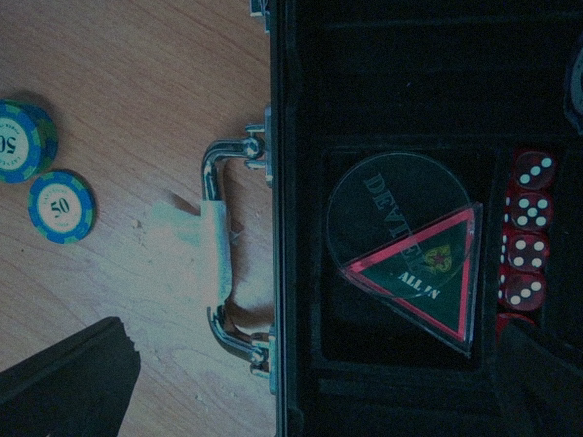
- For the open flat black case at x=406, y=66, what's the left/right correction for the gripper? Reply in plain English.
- For the open flat black case at x=406, y=66: 3.8cm right.
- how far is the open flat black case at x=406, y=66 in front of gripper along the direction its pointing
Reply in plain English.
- Roughly 10.0cm ahead of the tips.
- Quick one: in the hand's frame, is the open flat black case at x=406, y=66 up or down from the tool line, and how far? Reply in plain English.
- Should be 5.4cm up.
